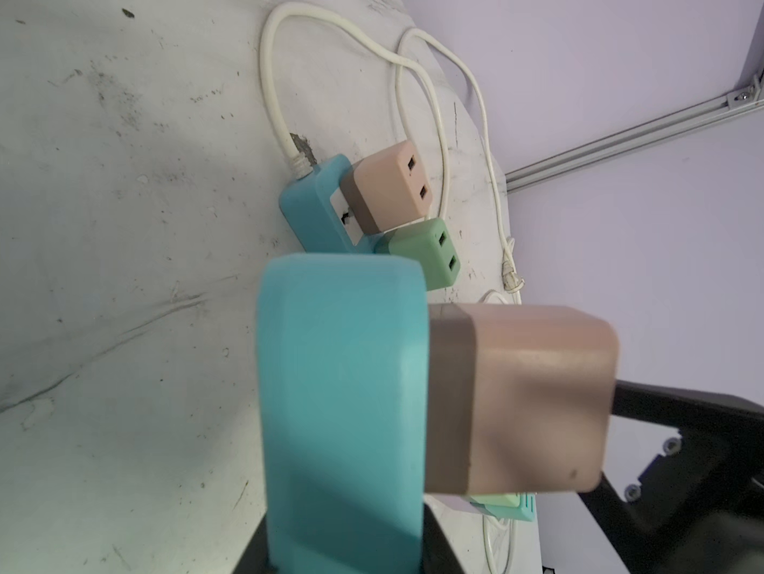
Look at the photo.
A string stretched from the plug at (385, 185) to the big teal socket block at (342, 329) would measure 173 mm.
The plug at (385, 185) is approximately 49 mm in width.
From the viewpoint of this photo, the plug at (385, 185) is 216 mm away.
